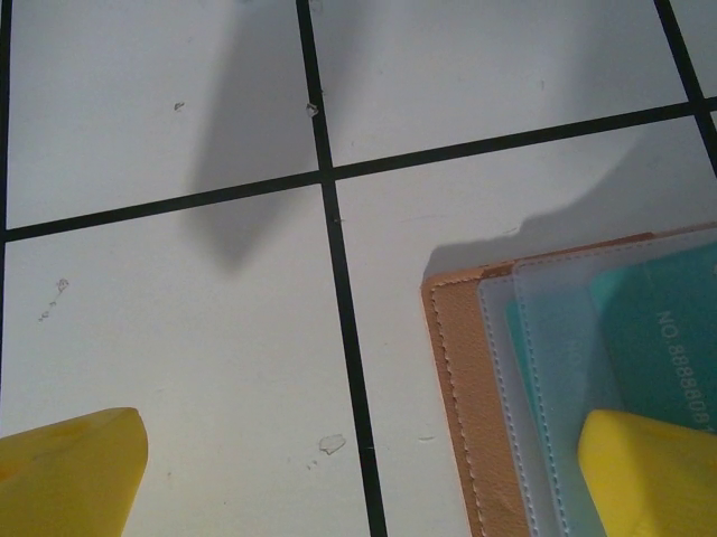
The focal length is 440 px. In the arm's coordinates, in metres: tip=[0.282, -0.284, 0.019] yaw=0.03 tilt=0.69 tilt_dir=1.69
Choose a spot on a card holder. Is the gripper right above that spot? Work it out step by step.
Card holder: at (457, 369)
Going straight down, the gripper lands at: (367, 424)
Offset right in the image ≈ 0.021 m
Offset up in the image ≈ 0.012 m
Image right, in the arm's axes = (cos(yaw), sin(yaw)) = (cos(0.03), sin(0.03)) = (1.000, 0.030)
Image up, in the arm's axes = (-sin(yaw), cos(yaw)) = (-0.030, 1.000)
Move = offset right × image right + offset up × image up = 0.021 × (1.000, 0.030) + 0.012 × (-0.030, 1.000) = (0.021, 0.013) m
Goal = tip + move = (0.282, -0.284) + (0.021, 0.013) = (0.303, -0.271) m
Distance to move = √(0.021² + 0.013²) = 0.025 m
Lined up (within 0.02 m)? 0.025 ≥ 0.02, so no
